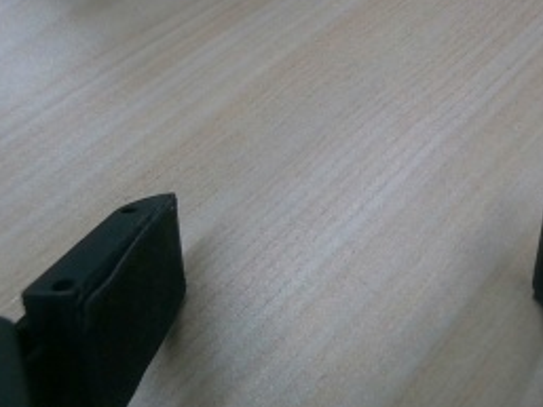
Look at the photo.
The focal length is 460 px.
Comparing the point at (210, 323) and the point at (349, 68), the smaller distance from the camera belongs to the point at (210, 323).
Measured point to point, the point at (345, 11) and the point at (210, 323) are one hundred five millimetres apart.
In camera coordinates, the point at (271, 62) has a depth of one hundred thirty-eight millimetres.
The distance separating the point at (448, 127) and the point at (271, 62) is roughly fifty-six millimetres.
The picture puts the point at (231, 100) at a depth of one hundred thirty-three millimetres.
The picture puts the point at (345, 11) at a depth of one hundred forty-six millimetres.
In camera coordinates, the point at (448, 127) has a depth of one hundred twenty-two millimetres.
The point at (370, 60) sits one hundred thirty-five millimetres from the camera.
